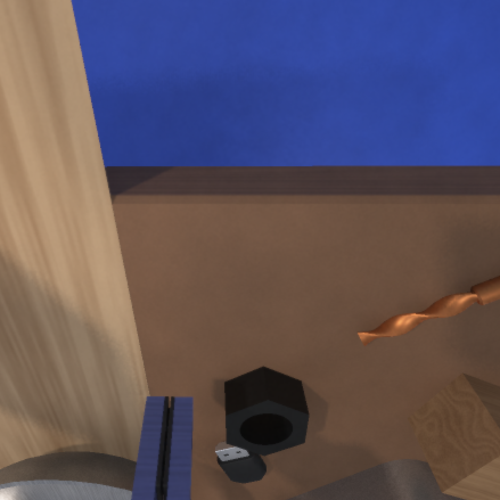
Lining my fingers up with the drill bit at <444, 306> takes a sideways move of 93 mm right.
In the left-right direction, the plug at <240, 464> is displaced from the claw by 29 mm right.
The block at <470, 441> sits 113 mm from the gripper's fingertips.
In the pointing direction, the distance still to close between the jaws and the nut at <265, 398> is 13 mm.
Measured along the approach axis, the fingertips are short of the drill bit at <444, 306> by 24 mm.
